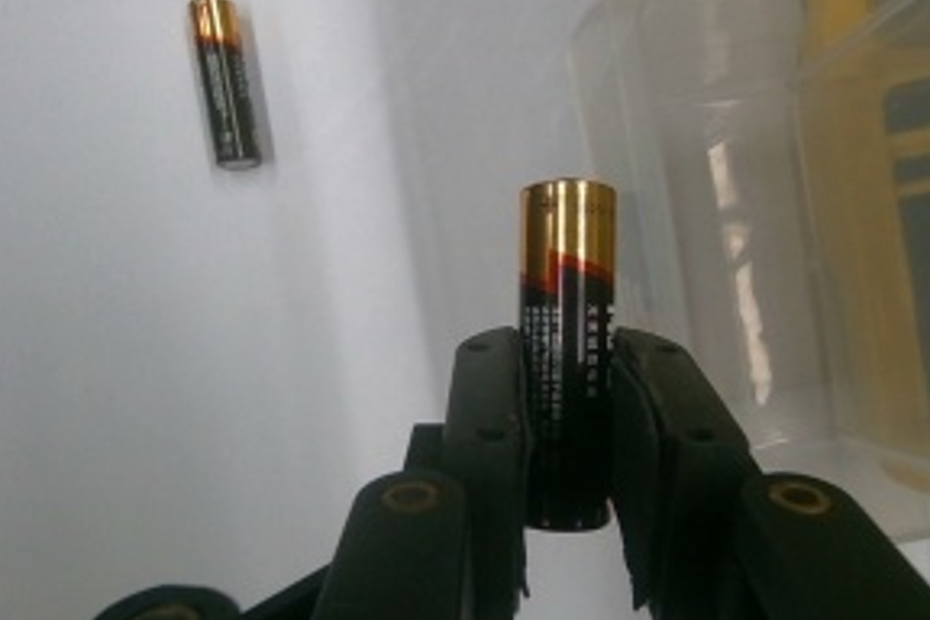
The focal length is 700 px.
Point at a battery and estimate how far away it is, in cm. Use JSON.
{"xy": [563, 347], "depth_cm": 10.2}
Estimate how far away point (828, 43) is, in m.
0.218
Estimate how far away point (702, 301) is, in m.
0.242
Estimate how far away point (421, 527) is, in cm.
6.7
